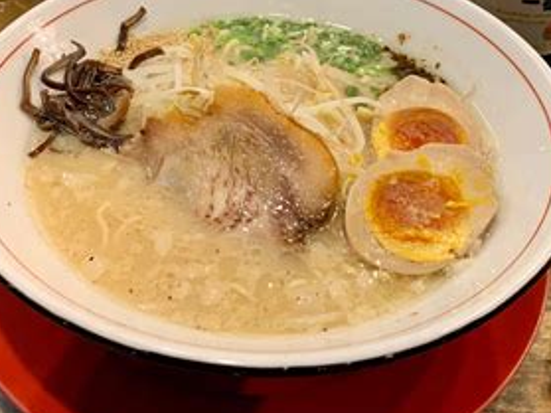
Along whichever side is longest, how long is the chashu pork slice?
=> 3.1 inches
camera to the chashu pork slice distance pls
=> 17.7 inches
